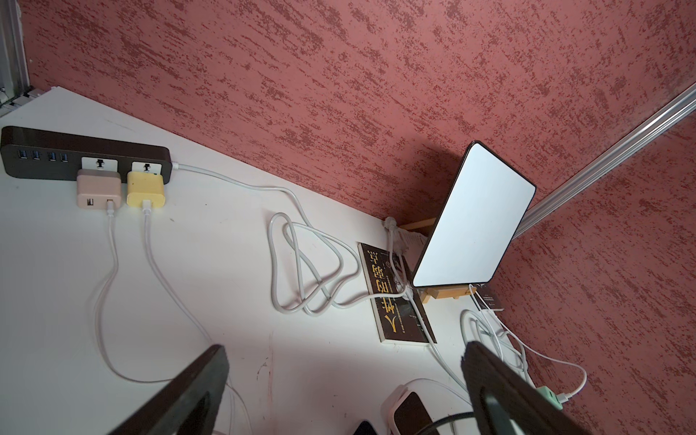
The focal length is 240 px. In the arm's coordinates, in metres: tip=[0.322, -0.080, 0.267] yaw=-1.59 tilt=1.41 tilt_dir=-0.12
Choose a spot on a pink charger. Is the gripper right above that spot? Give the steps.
Pink charger: at (98, 188)
Spot straight below the gripper: below the picture
Gap right in the picture ≈ -0.228 m
Gap up in the picture ≈ 0.220 m
Picture right, in the arm's axes = (cos(yaw), sin(yaw)) = (cos(-1.59), sin(-1.59)) = (-0.019, -1.000)
Picture up, in the arm's axes = (-sin(yaw), cos(yaw)) = (1.000, -0.019)
Move = gap right × picture right + gap up × picture up = -0.228 × (-0.019, -1.000) + 0.220 × (1.000, -0.019) = (0.224, 0.224) m
New position = tip + move = (0.322, -0.080) + (0.224, 0.224) = (0.546, 0.144) m
Length of the move = √(0.224² + 0.224²) = 0.317 m
Lined up (within 0.02 m)? 0.317 ≥ 0.02, so no
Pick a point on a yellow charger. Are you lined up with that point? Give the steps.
Yellow charger: at (146, 188)
Spot straight below the gripper: below the picture
Gap right in the picture ≈ -0.191 m
Gap up in the picture ≈ 0.251 m
Picture right, in the arm's axes = (cos(yaw), sin(yaw)) = (cos(-1.59), sin(-1.59)) = (-0.019, -1.000)
Picture up, in the arm's axes = (-sin(yaw), cos(yaw)) = (1.000, -0.019)
Move = gap right × picture right + gap up × picture up = -0.191 × (-0.019, -1.000) + 0.251 × (1.000, -0.019) = (0.255, 0.186) m
New position = tip + move = (0.322, -0.080) + (0.255, 0.186) = (0.577, 0.106) m
Length of the move = √(0.255² + 0.186²) = 0.316 m
Lined up (within 0.02 m)? 0.316 ≥ 0.02, so no
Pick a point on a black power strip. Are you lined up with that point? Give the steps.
Black power strip: at (56, 151)
Spot straight below the gripper: below the picture
Gap right in the picture ≈ -0.276 m
Gap up in the picture ≈ 0.229 m
Picture right, in the arm's axes = (cos(yaw), sin(yaw)) = (cos(-1.59), sin(-1.59)) = (-0.019, -1.000)
Picture up, in the arm's axes = (-sin(yaw), cos(yaw)) = (1.000, -0.019)
Move = gap right × picture right + gap up × picture up = -0.276 × (-0.019, -1.000) + 0.229 × (1.000, -0.019) = (0.234, 0.272) m
New position = tip + move = (0.322, -0.080) + (0.234, 0.272) = (0.556, 0.192) m
Length of the move = √(0.234² + 0.272²) = 0.359 m
Lined up (within 0.02 m)? 0.359 ≥ 0.02, so no
